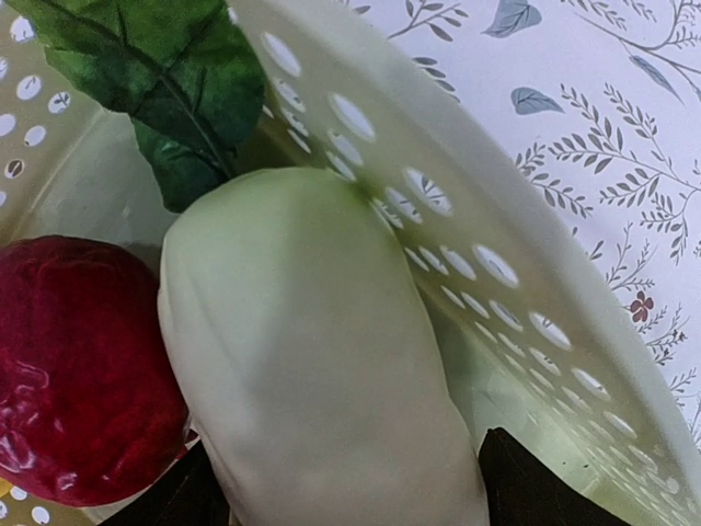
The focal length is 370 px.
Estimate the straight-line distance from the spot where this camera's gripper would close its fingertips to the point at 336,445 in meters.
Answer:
0.04

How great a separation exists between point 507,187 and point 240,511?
3.06 inches

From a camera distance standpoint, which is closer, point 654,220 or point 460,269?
point 460,269

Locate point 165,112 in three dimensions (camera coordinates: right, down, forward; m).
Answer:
(-0.039, -0.031, 0.067)

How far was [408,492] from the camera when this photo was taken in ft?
0.21

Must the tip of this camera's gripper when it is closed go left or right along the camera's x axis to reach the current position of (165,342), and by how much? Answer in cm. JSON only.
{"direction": "left", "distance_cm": 4.0}

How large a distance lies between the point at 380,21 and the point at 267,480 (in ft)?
0.47

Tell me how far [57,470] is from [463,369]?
0.420 ft

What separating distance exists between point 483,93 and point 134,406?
0.14m

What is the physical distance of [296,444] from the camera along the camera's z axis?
0.203 feet

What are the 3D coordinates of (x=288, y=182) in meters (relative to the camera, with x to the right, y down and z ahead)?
(-0.012, -0.015, 0.069)

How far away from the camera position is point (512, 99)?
121 millimetres

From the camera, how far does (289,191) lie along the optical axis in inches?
2.67

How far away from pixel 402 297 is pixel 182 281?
4.2 cm

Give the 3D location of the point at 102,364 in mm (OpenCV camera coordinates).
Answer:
(-55, 23, 68)

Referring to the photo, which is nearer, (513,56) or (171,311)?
(171,311)

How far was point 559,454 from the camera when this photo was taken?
130mm

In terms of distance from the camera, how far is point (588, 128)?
0.403 feet

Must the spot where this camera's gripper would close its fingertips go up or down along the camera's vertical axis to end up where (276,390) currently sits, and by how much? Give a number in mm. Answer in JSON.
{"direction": "up", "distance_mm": 30}

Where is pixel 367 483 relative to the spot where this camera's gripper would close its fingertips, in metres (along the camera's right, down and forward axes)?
(0.002, -0.010, -0.030)

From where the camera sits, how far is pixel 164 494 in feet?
0.20

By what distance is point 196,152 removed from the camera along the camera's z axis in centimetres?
7.9

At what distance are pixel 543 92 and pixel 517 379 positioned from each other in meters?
0.11

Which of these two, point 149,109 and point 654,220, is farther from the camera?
point 654,220

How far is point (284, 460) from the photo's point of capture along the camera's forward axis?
0.203 ft
